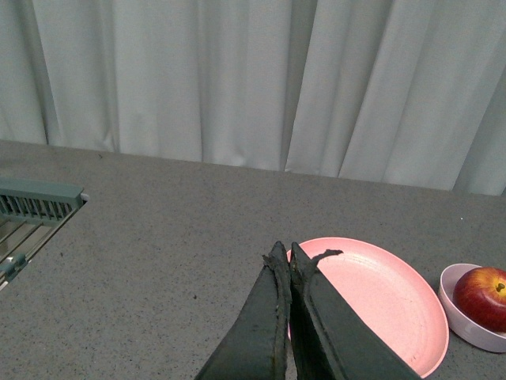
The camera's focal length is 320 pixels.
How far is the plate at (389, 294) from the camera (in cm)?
41.1
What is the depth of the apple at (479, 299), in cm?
39.3
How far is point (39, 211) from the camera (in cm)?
64.5
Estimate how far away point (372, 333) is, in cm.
6.5
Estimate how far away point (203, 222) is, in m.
0.570
